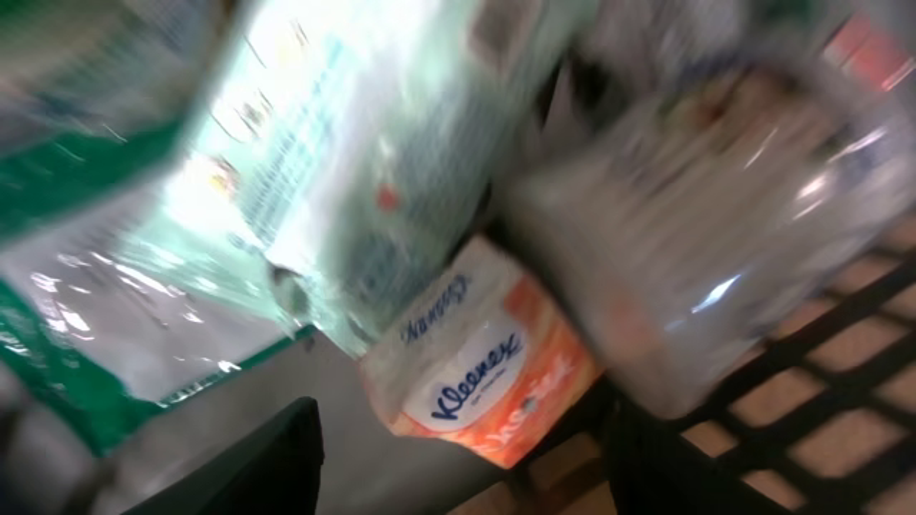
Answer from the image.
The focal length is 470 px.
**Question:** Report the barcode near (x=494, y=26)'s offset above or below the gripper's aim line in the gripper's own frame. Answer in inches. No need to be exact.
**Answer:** Move the gripper 3 in up.

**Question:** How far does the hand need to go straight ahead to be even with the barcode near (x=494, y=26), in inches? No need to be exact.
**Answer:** That'd be 3 in.

